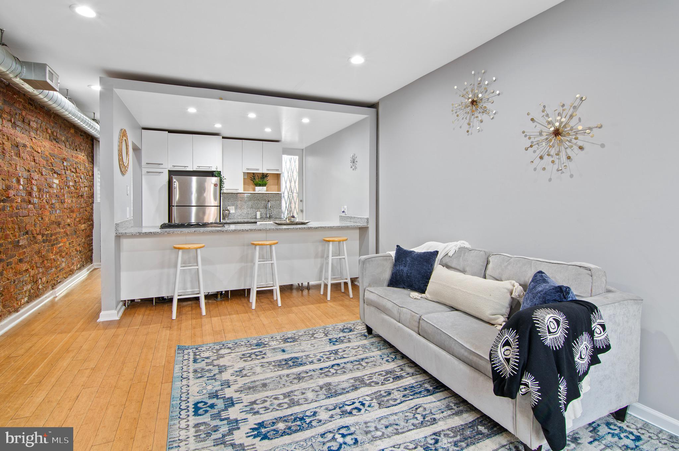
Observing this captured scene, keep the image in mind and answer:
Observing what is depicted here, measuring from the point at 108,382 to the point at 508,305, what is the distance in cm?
271

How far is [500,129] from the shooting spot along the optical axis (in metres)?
2.90

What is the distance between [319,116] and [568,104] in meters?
3.08

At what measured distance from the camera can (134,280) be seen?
397 cm

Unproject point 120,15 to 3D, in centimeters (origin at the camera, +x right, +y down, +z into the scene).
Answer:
(-159, -152, 259)

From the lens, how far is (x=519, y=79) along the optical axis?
2.74 m

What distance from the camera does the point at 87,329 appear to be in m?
3.43

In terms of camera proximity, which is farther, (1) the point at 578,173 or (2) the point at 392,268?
(2) the point at 392,268

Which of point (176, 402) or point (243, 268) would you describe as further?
point (243, 268)

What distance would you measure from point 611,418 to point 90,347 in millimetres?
3772

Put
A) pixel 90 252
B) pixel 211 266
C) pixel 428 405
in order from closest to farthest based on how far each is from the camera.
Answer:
1. pixel 428 405
2. pixel 211 266
3. pixel 90 252

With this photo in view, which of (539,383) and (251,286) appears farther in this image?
(251,286)

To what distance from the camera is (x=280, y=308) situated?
4109mm

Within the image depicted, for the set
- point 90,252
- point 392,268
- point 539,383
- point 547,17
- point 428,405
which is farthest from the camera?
point 90,252

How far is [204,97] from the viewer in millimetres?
4008

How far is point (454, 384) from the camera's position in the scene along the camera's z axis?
2.09m

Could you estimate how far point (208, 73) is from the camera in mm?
3758

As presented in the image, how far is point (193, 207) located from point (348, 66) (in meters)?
3.62

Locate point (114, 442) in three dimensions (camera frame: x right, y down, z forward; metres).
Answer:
(-1.14, 1.10, 1.82)

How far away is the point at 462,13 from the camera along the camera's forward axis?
8.39ft

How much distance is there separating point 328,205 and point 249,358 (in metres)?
3.89

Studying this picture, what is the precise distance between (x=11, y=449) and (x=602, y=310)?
3022mm

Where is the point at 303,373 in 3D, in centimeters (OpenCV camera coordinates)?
(-26, 106, 255)
